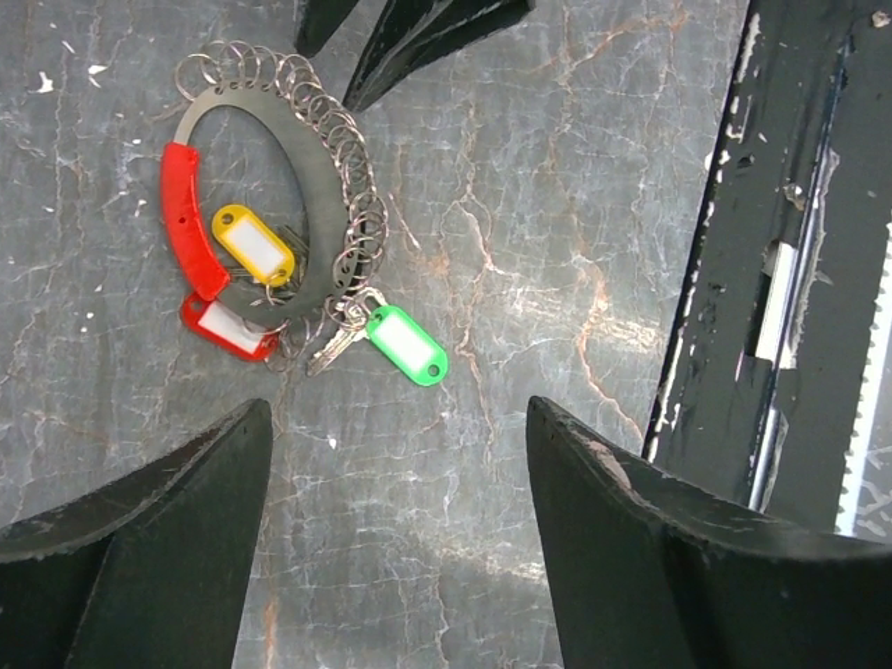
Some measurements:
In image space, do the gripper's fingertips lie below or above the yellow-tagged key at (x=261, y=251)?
Below
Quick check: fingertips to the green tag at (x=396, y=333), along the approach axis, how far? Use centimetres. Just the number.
11.4
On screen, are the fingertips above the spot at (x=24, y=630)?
Yep
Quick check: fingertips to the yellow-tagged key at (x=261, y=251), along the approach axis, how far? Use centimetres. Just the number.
13.9
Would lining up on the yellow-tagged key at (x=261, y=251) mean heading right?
Nope
